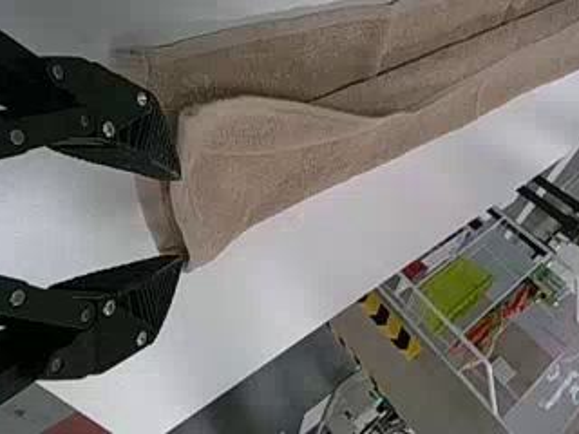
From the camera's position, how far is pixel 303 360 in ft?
13.19

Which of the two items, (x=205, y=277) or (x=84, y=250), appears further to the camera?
(x=205, y=277)

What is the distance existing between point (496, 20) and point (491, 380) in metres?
1.56

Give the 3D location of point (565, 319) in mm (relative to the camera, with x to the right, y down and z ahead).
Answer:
(1530, 568, 2061)

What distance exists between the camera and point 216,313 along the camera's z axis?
0.47 meters

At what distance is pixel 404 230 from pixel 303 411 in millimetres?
6155

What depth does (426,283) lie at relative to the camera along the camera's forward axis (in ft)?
5.84

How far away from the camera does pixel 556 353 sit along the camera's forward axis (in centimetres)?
221.4

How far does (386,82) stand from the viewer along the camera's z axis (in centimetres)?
35.2

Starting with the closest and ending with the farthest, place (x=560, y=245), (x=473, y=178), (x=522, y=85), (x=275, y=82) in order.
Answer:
1. (x=275, y=82)
2. (x=522, y=85)
3. (x=473, y=178)
4. (x=560, y=245)

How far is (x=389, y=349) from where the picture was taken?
243.8 centimetres

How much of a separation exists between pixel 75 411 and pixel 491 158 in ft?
7.27

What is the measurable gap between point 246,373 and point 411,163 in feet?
1.38

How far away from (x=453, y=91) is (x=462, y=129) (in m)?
0.16

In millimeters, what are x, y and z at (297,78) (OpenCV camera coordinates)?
(7, -106, 300)

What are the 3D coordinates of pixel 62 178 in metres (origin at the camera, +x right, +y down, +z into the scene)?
(-0.141, -0.024, 0.254)

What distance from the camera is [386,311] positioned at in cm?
238.1

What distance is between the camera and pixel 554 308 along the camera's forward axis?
2090mm

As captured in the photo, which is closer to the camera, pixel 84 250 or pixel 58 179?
pixel 58 179

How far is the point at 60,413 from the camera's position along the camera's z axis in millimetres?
1949

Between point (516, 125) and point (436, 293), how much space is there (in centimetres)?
120.0

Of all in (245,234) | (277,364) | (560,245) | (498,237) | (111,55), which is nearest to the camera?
(111,55)
